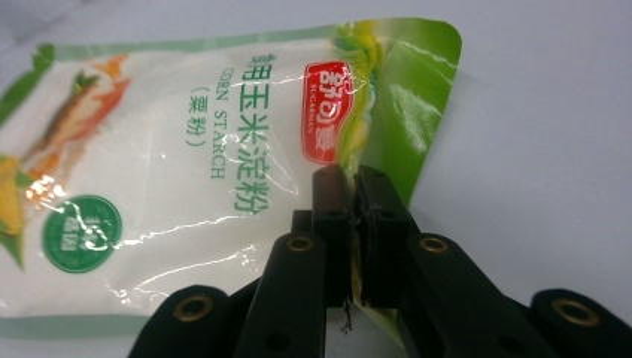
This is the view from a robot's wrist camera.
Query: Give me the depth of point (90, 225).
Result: 4.3 in
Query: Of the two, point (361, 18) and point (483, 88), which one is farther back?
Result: point (361, 18)
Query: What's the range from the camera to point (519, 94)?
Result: 6.5 in
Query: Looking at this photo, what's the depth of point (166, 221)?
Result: 3.6 in
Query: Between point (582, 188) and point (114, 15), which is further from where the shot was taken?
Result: point (114, 15)
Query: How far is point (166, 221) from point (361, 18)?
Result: 6.8 in
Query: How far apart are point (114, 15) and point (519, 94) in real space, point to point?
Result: 10.1 in
